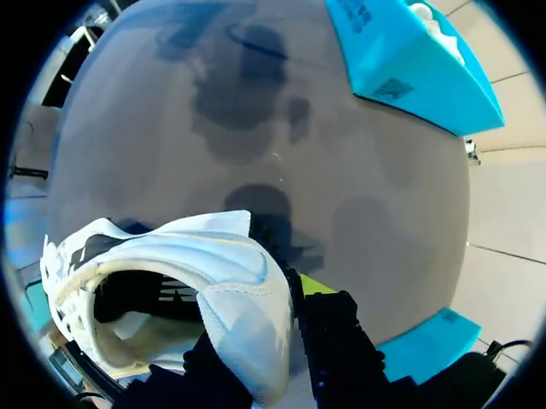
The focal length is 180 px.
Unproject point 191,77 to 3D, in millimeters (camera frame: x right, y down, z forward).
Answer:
(-117, -167, 157)

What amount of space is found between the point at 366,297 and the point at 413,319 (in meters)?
0.171

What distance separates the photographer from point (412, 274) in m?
0.222

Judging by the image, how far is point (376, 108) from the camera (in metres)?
0.193

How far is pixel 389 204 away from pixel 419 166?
0.290 ft

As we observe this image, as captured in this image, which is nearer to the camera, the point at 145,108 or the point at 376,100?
the point at 145,108

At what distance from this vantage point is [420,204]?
0.213 m

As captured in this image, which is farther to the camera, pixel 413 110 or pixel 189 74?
pixel 413 110

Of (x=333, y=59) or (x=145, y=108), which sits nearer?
(x=145, y=108)

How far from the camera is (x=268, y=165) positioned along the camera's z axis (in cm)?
18.0

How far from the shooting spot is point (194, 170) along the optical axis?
0.554 feet

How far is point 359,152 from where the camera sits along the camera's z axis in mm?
193

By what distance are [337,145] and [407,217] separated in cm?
14.2

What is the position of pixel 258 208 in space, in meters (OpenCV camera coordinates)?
(-0.027, -0.001, 0.181)

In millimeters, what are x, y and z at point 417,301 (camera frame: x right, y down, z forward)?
(245, 170, 233)

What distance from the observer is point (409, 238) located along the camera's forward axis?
214mm

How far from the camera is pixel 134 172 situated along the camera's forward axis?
0.157 metres

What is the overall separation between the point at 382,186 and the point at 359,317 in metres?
0.188

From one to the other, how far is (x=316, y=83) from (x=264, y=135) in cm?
9.8

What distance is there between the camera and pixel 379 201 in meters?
0.201

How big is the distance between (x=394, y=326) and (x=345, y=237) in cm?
22.4
